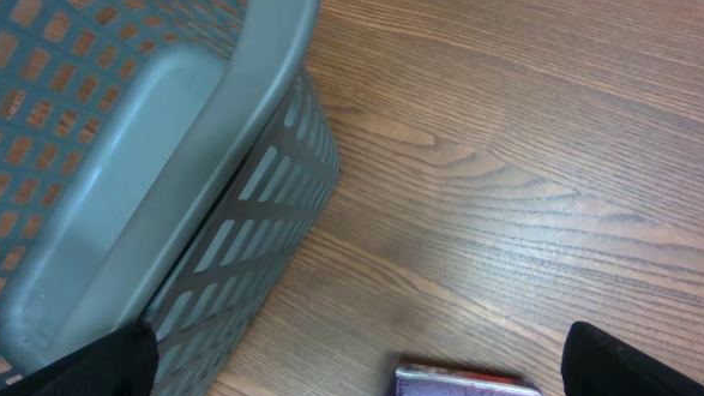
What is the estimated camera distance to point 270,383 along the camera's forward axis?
0.37 m

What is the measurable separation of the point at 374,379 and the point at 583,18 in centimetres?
37.9

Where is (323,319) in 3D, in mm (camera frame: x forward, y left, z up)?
(366, 27, -115)

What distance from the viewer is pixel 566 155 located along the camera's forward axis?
0.34 m

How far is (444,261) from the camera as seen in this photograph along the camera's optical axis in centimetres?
35.2

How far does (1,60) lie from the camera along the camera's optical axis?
0.29m

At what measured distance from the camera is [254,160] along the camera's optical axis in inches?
6.10

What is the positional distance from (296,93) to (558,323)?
0.30 metres

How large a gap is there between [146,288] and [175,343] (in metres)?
0.11

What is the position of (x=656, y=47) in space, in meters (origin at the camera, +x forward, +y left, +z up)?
(0.337, -0.265, 0.131)

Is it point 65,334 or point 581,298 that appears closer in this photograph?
point 65,334

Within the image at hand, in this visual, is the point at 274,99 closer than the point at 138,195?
Yes

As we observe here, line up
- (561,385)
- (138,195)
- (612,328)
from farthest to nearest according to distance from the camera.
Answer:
(138,195) → (612,328) → (561,385)

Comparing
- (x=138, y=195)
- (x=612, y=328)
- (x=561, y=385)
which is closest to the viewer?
(x=561, y=385)

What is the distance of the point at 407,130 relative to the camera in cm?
37.1

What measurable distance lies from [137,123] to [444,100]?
310mm

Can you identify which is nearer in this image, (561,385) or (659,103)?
(561,385)

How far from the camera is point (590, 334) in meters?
0.08

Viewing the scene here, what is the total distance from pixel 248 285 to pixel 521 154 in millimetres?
258

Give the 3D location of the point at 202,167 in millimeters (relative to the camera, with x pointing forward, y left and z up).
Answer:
(98, 38, 8)

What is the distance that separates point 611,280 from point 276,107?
0.34m

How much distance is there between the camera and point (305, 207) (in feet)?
0.93

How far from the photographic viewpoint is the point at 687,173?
0.32m
